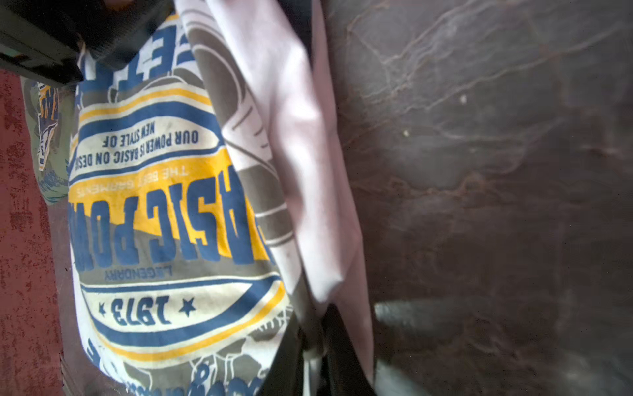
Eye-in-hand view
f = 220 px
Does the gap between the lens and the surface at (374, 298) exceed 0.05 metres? yes
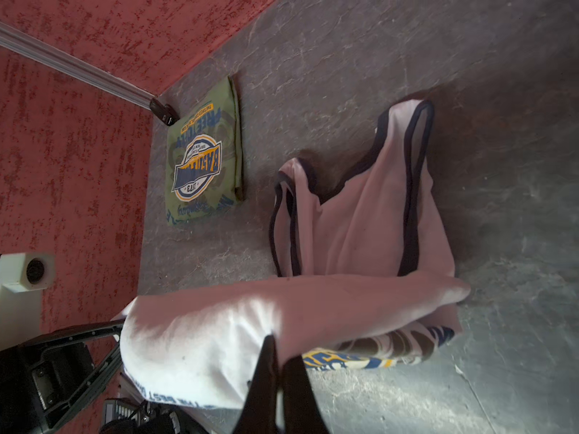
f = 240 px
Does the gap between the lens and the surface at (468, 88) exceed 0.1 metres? yes
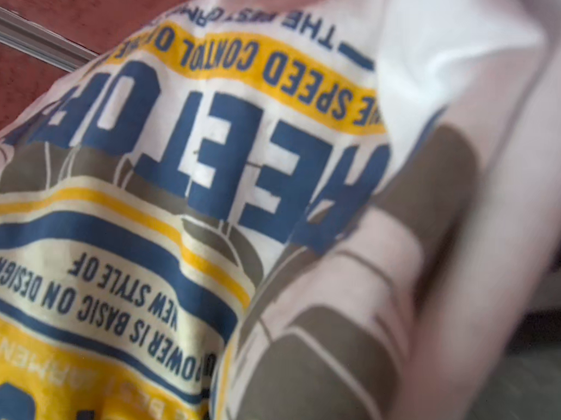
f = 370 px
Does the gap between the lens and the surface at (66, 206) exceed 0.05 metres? yes
